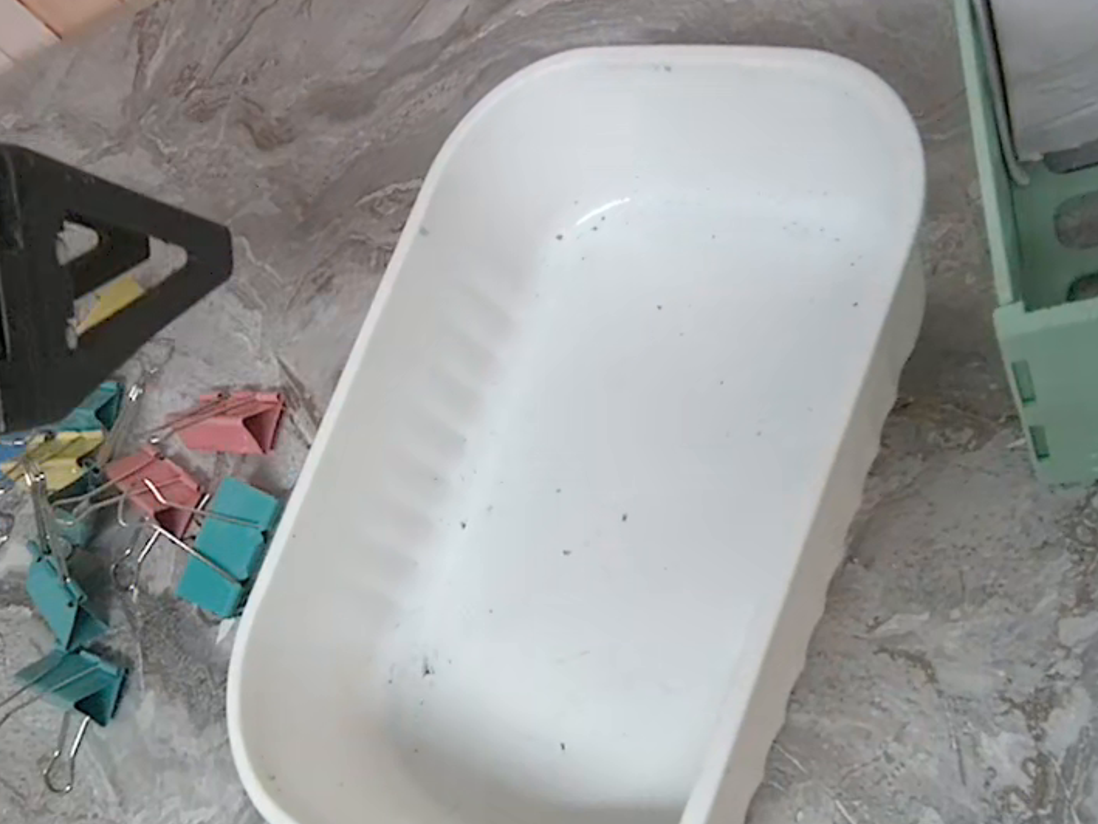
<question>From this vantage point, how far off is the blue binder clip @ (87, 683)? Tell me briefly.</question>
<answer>About 18 in.</answer>
